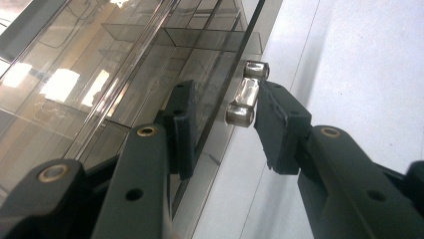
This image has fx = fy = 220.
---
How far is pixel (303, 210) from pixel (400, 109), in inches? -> 4.0
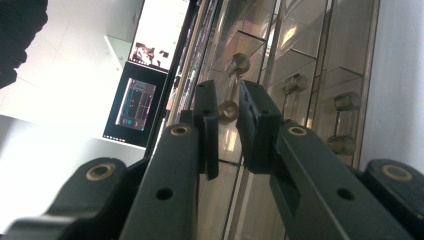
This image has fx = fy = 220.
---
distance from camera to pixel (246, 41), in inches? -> 4.7
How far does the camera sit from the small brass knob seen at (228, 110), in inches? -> 4.0
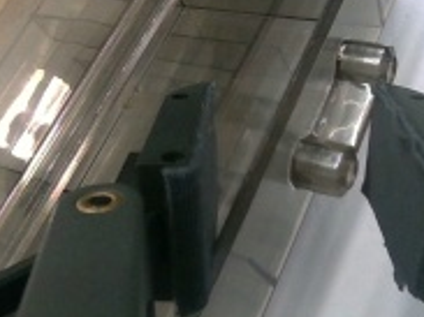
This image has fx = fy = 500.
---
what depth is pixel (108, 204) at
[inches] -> 3.2
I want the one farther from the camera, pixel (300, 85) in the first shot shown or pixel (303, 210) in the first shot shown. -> pixel (300, 85) in the first shot shown
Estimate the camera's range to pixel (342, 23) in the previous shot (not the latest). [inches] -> 5.3
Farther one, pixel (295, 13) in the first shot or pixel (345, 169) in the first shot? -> pixel (295, 13) in the first shot
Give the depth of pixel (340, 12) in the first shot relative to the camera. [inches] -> 8.2
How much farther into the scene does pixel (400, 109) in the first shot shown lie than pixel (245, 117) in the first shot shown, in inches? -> 2.3
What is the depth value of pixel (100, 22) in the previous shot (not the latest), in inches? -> 112.5
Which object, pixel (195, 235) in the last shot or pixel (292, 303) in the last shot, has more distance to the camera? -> pixel (292, 303) in the last shot
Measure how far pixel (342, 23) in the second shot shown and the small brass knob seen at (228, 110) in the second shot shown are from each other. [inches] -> 3.8
